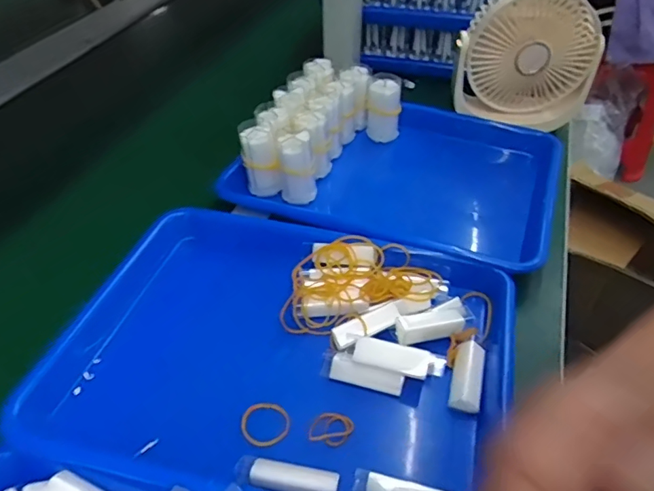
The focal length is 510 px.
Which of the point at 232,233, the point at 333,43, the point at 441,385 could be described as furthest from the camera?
the point at 333,43

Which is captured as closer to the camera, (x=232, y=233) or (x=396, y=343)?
(x=396, y=343)

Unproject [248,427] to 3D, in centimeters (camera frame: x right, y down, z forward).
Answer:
(-5.5, 12.9, 35.9)

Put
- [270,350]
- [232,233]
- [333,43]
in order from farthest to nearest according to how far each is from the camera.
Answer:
[333,43], [232,233], [270,350]

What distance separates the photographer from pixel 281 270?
0.463 m

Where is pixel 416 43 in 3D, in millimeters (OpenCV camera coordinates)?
(127, -285, 716)

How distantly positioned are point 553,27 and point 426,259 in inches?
11.97

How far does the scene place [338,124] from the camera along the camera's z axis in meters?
0.561

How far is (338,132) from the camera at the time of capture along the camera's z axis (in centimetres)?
57.1

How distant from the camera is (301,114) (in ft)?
1.727

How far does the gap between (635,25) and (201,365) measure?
1.534 meters

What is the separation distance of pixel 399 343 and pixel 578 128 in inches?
52.82

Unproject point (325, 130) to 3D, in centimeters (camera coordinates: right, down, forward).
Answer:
(-0.1, -12.0, 53.2)

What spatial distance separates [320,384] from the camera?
0.384 m

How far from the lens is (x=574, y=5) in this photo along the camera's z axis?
0.533 metres

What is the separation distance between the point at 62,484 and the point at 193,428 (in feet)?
0.274

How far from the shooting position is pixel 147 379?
0.402m

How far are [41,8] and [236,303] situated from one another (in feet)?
7.083

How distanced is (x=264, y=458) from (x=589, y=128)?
147.0cm

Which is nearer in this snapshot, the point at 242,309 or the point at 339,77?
the point at 242,309

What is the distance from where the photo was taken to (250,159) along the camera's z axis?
509mm

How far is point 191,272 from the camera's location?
18.41 inches

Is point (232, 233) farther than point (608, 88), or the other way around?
point (608, 88)
